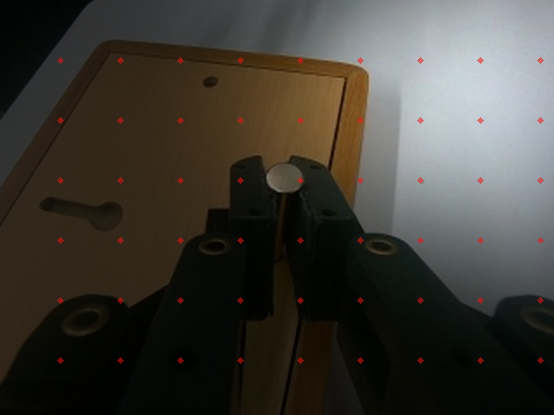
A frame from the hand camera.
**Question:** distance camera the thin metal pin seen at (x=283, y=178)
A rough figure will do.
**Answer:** 4 inches

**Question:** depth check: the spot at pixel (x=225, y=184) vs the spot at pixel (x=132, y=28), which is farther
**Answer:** the spot at pixel (x=132, y=28)

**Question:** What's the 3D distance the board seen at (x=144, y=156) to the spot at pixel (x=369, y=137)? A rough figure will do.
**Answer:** 3 inches

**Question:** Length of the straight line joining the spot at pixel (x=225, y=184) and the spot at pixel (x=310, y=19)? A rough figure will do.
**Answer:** 6 inches

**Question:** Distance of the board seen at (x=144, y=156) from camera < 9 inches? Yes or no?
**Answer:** yes

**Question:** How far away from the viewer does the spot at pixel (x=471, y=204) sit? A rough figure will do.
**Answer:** 5 inches

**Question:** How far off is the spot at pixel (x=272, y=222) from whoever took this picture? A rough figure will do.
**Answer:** 3 inches

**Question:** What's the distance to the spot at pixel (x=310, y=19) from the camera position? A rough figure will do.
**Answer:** 9 inches

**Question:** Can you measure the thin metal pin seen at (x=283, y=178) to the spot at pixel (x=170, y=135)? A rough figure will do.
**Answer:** 2 inches

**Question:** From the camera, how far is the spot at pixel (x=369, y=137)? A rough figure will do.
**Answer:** 6 inches

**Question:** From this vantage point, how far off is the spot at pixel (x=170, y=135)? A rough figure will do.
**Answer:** 5 inches

